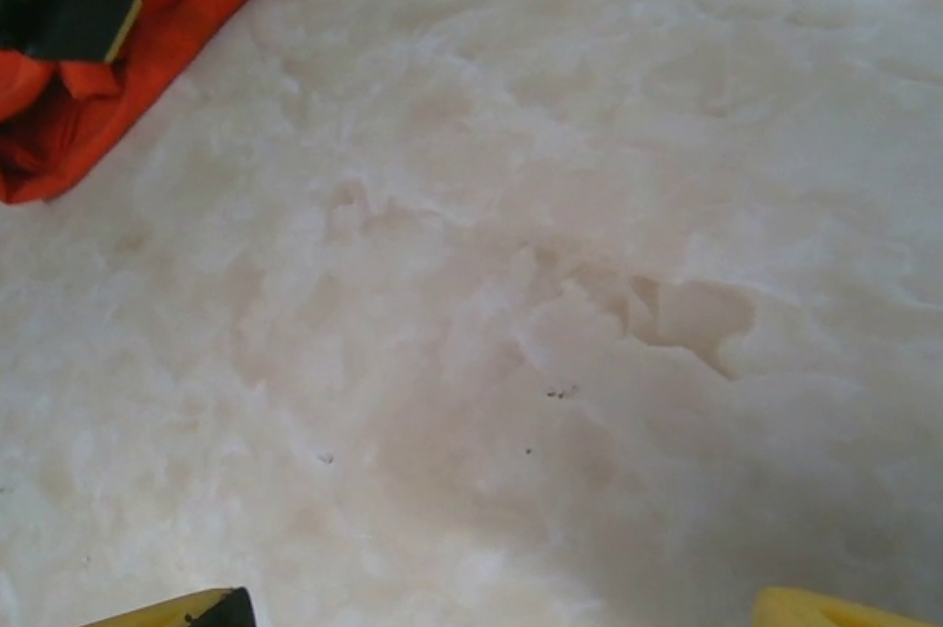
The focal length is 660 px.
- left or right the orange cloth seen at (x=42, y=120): left
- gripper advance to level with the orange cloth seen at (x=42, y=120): 29 centimetres
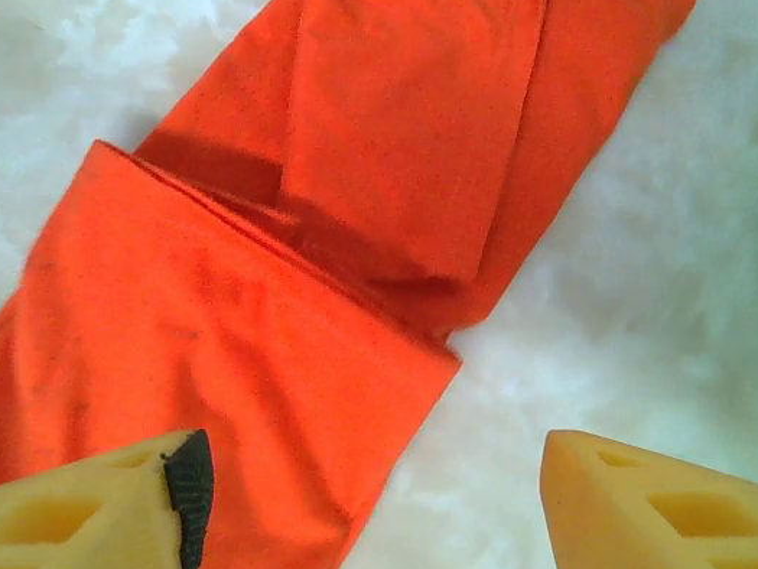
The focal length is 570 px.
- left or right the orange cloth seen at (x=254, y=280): left
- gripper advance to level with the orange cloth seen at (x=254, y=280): 11 centimetres
